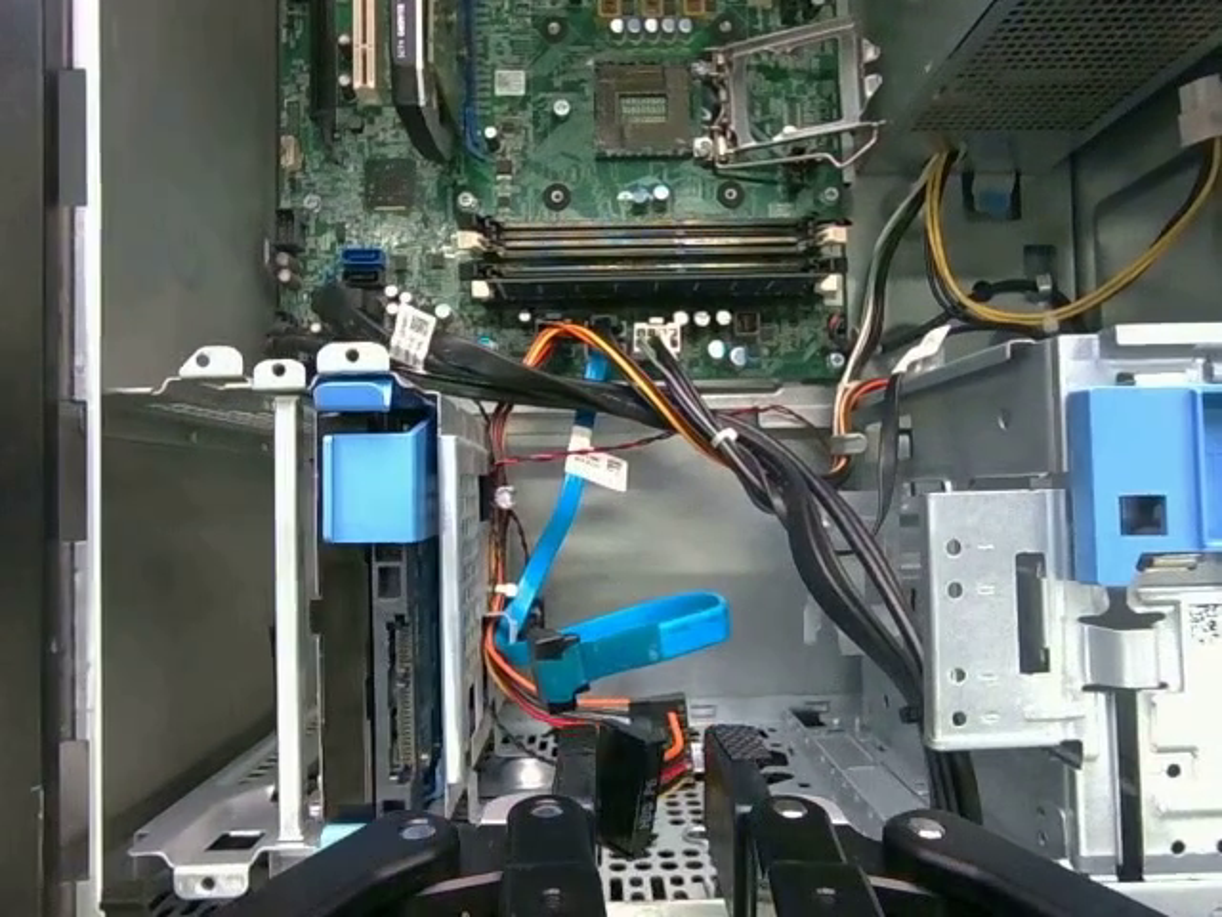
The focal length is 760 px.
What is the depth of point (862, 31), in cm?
31.0
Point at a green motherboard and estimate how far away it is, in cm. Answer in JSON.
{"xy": [575, 209], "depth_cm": 32.5}
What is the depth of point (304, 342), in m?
0.275
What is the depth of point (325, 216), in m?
0.323
